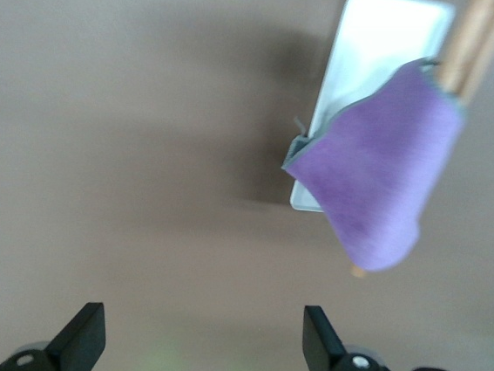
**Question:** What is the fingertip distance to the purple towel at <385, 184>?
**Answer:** 19.8 cm.

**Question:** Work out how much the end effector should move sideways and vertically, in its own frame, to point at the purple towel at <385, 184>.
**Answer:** 14.3 cm right, 6.2 cm up.

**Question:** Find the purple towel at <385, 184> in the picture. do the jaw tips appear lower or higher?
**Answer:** Lower.

